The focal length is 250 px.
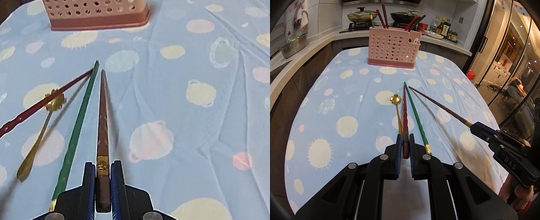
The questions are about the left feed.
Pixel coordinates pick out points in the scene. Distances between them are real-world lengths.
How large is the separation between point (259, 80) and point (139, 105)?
0.15m

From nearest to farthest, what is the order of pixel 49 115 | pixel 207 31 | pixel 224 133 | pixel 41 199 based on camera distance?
pixel 41 199 → pixel 224 133 → pixel 49 115 → pixel 207 31

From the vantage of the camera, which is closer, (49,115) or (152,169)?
(152,169)

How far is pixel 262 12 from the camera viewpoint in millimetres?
388

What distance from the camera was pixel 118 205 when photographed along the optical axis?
0.09 m

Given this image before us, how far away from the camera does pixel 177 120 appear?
24.4cm

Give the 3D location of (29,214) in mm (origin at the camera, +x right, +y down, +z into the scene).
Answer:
(-90, 93, 189)

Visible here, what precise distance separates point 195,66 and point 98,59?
0.13 m

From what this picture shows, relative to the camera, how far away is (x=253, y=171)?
19.3cm

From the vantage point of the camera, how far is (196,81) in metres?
0.28

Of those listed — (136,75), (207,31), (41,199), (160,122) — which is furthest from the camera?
(207,31)

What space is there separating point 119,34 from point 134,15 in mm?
42

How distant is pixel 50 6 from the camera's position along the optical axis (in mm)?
404

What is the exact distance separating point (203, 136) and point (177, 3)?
0.31 metres

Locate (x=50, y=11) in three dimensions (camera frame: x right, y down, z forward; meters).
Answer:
(-0.150, -0.180, 0.409)

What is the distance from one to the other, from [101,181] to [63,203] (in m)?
0.03

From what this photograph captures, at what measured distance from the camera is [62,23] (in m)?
0.42

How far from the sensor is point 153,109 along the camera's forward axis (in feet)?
0.85

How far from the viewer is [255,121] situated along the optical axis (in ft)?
0.75

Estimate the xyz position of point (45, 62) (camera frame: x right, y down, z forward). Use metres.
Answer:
(-0.135, -0.072, 0.355)

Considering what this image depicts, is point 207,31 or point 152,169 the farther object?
point 207,31

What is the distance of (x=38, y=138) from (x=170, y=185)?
0.15 metres

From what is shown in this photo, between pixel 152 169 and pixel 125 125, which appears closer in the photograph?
pixel 152 169
